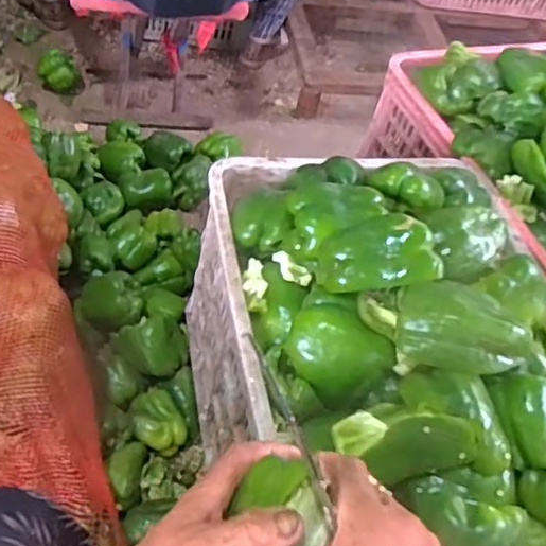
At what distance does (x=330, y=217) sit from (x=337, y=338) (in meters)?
0.13

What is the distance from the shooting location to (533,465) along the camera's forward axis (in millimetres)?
567

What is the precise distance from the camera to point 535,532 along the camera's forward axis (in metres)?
0.58

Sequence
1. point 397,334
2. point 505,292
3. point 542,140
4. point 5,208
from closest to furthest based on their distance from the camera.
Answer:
point 397,334
point 505,292
point 5,208
point 542,140

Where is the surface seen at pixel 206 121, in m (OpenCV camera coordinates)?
(-0.152, -0.335, 1.417)

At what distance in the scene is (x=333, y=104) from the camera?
1489mm

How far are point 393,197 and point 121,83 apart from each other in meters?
0.84

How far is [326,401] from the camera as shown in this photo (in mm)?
592

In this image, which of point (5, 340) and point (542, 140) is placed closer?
point (5, 340)

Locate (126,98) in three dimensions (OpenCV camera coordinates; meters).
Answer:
(-0.322, -0.384, 1.380)

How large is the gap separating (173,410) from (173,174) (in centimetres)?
48.0

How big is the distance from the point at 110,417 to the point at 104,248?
0.28 m

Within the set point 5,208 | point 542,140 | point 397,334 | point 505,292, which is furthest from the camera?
point 542,140

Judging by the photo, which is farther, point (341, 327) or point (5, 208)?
point (5, 208)

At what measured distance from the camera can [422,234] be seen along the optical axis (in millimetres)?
607

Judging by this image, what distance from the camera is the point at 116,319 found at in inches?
36.49

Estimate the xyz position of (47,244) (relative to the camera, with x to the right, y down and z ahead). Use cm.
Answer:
(-31.7, -4.1, 87.5)

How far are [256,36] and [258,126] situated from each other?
272 millimetres

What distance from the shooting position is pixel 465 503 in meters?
0.53

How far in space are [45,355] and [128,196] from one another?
1.696 feet

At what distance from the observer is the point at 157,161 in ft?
4.08

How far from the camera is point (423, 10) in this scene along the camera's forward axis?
1.65m
